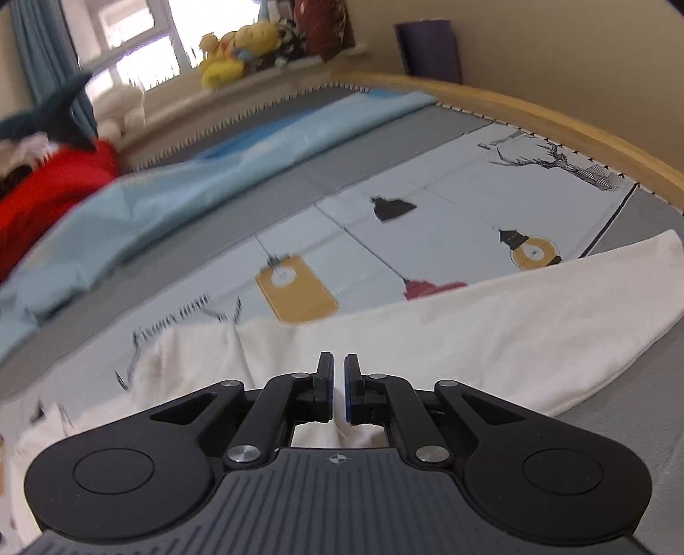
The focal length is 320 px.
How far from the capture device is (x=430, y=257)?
333 millimetres

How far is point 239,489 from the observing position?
0.05 m

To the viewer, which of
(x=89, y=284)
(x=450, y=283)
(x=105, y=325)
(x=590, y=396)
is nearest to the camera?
(x=590, y=396)

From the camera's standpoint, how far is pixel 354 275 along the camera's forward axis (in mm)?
340

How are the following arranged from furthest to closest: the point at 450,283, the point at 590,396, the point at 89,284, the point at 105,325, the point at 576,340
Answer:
the point at 89,284
the point at 105,325
the point at 450,283
the point at 576,340
the point at 590,396

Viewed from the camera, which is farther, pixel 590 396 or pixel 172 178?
pixel 172 178

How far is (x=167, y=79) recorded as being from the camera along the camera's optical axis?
1.41 meters

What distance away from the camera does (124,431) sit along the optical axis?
0.06 metres

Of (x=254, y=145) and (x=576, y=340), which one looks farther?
(x=254, y=145)

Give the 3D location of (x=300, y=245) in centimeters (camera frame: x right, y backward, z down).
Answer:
(-4.9, -40.1, -5.3)

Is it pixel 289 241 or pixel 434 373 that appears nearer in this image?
pixel 434 373

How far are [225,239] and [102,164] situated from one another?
51.5cm

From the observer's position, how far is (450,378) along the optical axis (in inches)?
9.30

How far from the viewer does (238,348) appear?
30.2 centimetres

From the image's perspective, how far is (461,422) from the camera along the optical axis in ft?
0.23

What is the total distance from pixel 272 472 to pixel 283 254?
0.36m

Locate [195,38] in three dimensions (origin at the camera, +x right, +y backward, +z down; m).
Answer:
(-0.847, -1.317, -1.465)

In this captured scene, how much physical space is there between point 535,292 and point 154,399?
38.5cm

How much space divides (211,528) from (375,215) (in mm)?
399

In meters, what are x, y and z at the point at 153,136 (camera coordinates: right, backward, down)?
(-0.647, -0.893, -0.525)

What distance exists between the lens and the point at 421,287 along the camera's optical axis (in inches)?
12.15

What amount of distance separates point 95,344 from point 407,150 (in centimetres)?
60.2

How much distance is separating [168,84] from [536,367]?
5.976ft
